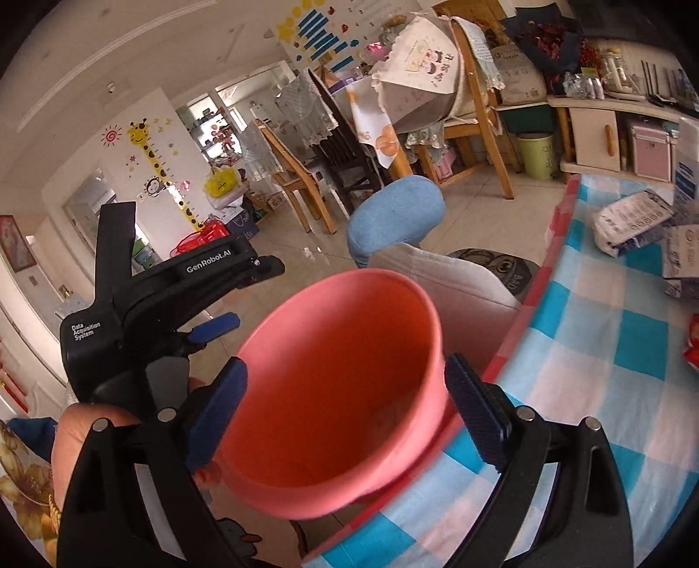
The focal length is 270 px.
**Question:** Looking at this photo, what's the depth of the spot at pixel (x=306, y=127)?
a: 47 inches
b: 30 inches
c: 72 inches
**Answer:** a: 47 inches

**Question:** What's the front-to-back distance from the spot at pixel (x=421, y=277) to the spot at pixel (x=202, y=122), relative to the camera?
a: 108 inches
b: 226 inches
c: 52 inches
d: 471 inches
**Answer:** a: 108 inches

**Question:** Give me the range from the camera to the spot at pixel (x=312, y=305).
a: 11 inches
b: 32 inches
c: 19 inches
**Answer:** a: 11 inches

